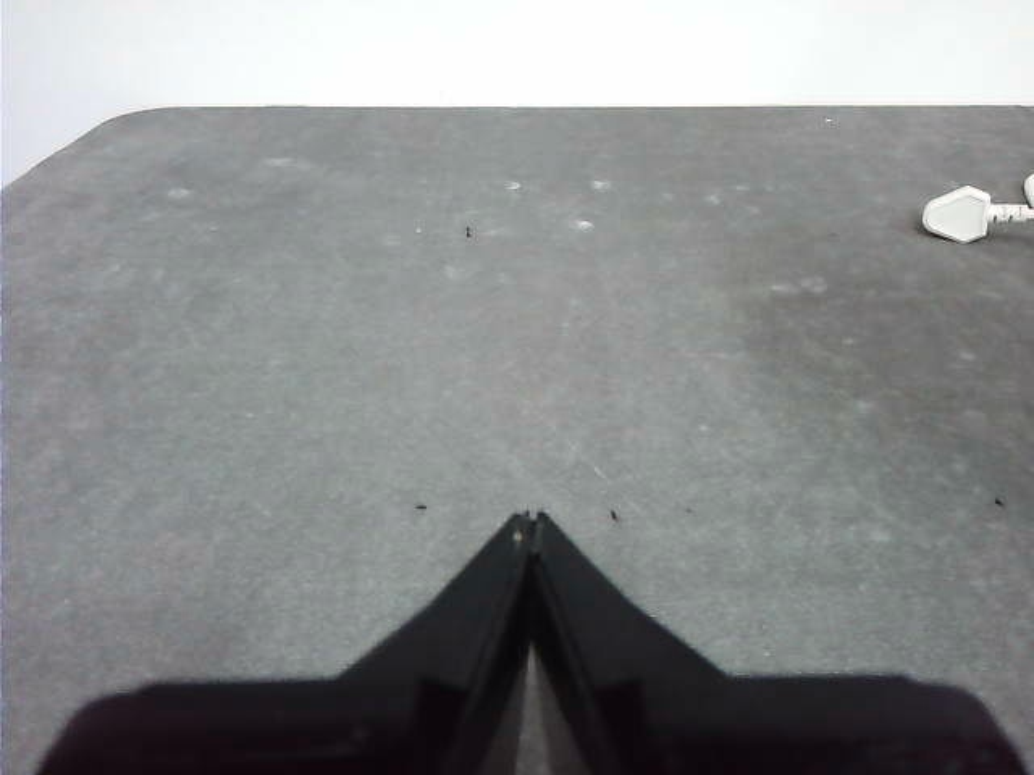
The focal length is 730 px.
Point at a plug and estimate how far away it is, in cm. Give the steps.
Pixel: (966, 212)
Edge pixels: (975, 188), (985, 237)
Apparent span = √((985 - 975)² + (237 - 188)²) = 50 px
Physical span ≈ 3.1 cm
Depth = focal length · physical span / apparent span = 730 · 3.1 / 50 = 45.3 cm
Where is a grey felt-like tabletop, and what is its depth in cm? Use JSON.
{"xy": [323, 356], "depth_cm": 35.3}
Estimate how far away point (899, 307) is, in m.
0.393
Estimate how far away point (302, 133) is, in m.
0.619
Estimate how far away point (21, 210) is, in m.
0.489
